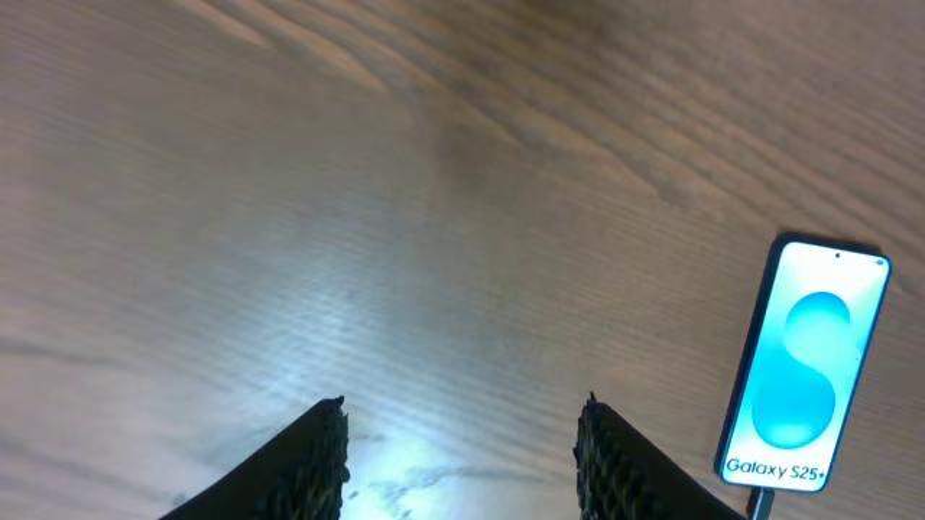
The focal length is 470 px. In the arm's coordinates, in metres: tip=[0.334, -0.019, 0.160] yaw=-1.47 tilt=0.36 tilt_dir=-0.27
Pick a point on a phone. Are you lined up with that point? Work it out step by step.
Phone: at (827, 275)
Where the gripper would land: (422, 285)
Offset right in the image ≈ 0.239 m
Offset up in the image ≈ 0.006 m
Image right, in the arm's axes = (cos(yaw), sin(yaw)) = (cos(-1.47), sin(-1.47)) = (0.101, -0.995)
Image up, in the arm's axes = (-sin(yaw), cos(yaw)) = (0.995, 0.101)
Move = offset right * image right + offset up * image up = 0.239 * (0.101, -0.995) + 0.006 * (0.995, 0.101) = (0.030, -0.237) m
Goal = tip + move = (0.334, -0.019) + (0.030, -0.237) = (0.364, -0.256) m
Length of the move = sqrt(0.030^2 + (-0.237)^2) = 0.239 m
Lined up (within 0.02 m)? 0.239 >= 0.02, so no
